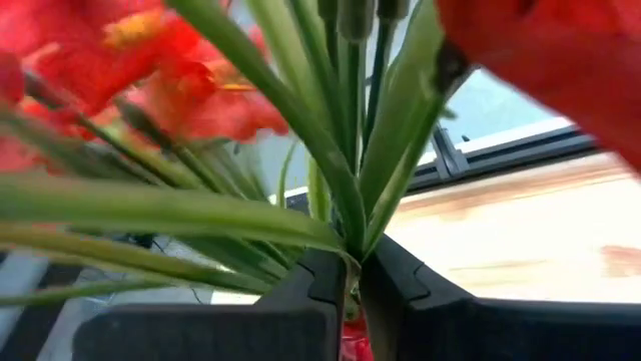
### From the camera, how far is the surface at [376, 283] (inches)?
Somewhere near 3.0 in.

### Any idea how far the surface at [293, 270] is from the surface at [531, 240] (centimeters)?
It's about 23.7 cm.

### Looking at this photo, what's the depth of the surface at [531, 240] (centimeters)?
It's about 24.2 cm away.

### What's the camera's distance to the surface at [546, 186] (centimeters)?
It's roughly 25.5 cm from the lens.

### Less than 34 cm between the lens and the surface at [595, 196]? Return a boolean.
True

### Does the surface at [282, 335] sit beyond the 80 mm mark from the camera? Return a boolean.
False

